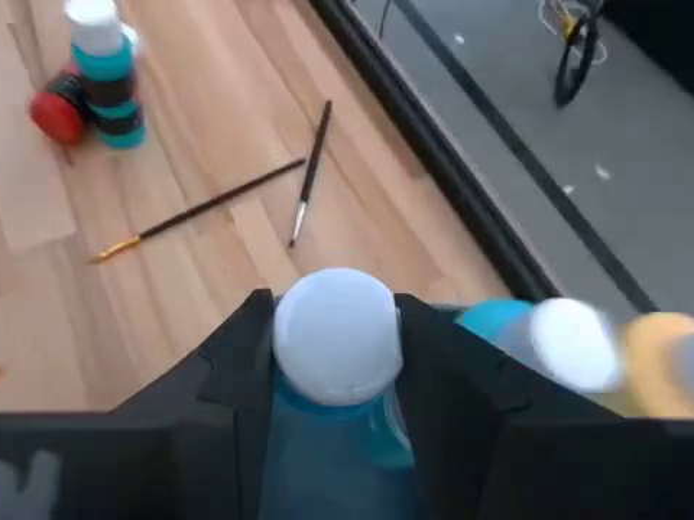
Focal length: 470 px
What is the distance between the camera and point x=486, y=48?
Estimated at 6.0 ft.

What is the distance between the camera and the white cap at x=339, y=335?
Estimated at 0.3 ft.

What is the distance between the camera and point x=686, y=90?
Estimated at 6.5 ft.

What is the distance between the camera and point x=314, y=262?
Estimated at 1.0 ft.

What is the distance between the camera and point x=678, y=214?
Estimated at 5.4 ft.

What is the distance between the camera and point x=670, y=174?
Estimated at 5.7 ft.

